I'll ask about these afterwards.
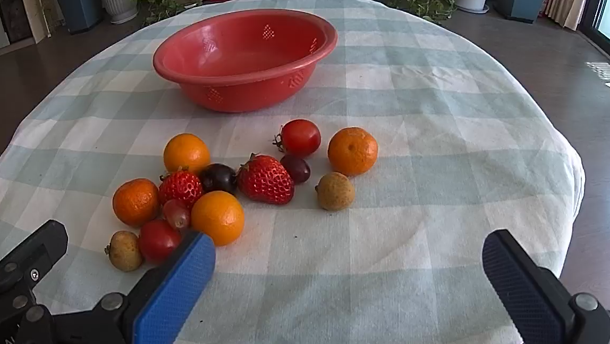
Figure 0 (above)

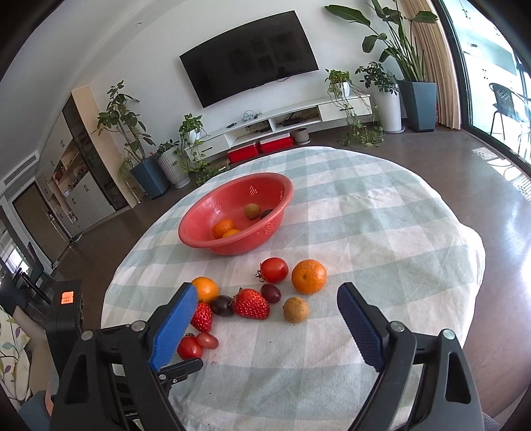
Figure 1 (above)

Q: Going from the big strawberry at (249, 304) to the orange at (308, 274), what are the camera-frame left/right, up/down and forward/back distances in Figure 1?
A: right: 61mm, up: 32mm and forward: 1mm
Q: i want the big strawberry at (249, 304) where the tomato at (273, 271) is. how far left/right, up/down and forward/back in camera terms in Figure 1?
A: right: 26mm, up: 30mm and forward: 28mm
